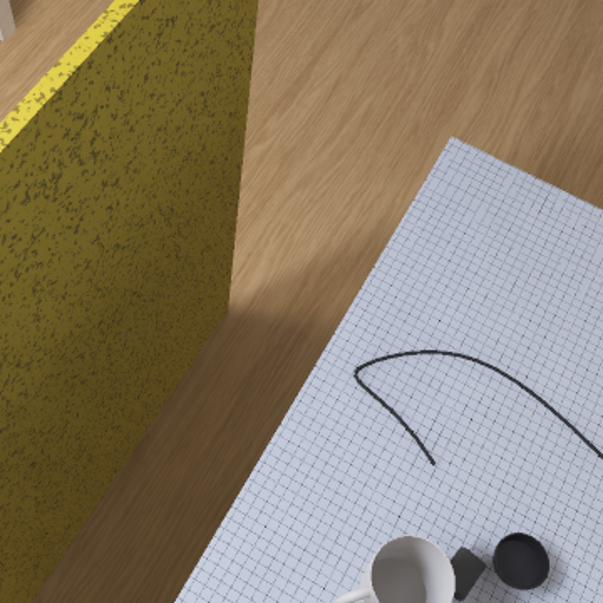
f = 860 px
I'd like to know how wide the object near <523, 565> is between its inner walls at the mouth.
5.6cm
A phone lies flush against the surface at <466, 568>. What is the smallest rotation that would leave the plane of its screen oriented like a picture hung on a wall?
90 degrees
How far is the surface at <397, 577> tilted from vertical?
90 degrees
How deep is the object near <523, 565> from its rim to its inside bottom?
1.8cm
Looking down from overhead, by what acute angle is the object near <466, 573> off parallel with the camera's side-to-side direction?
52 degrees
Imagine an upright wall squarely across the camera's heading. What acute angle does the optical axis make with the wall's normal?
62 degrees
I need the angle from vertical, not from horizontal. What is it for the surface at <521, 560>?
90 degrees
